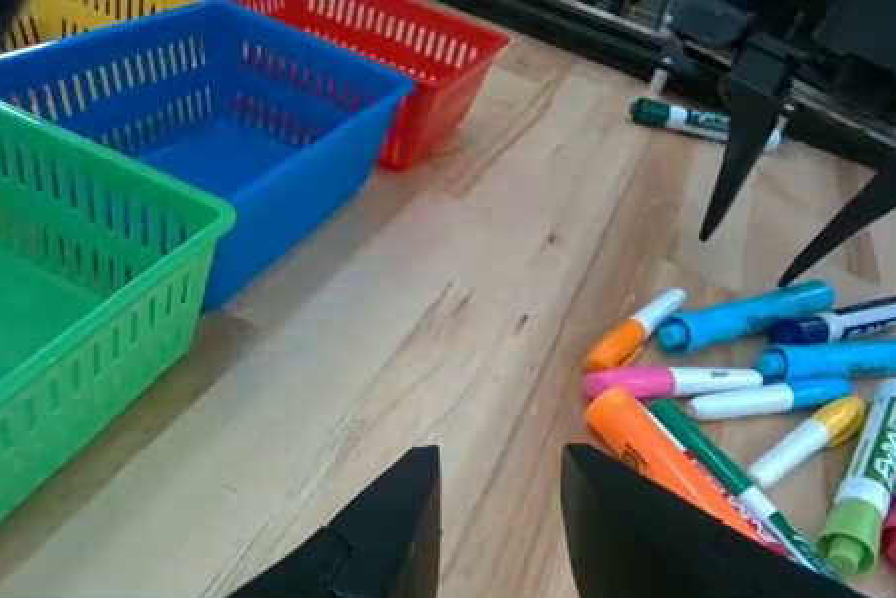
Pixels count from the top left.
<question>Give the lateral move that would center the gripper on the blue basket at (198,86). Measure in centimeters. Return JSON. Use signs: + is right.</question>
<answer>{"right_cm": -13.6}</answer>
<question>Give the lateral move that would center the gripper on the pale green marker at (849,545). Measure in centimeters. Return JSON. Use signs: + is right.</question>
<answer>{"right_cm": 12.7}</answer>
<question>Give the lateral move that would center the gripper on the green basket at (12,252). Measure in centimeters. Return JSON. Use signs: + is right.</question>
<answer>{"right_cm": -16.6}</answer>
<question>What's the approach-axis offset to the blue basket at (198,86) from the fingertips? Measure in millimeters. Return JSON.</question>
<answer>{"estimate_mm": 251}</answer>
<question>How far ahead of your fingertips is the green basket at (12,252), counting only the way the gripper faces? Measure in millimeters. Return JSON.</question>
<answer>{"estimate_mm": 131}</answer>
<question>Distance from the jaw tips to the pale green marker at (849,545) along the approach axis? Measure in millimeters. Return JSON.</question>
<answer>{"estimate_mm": 89}</answer>
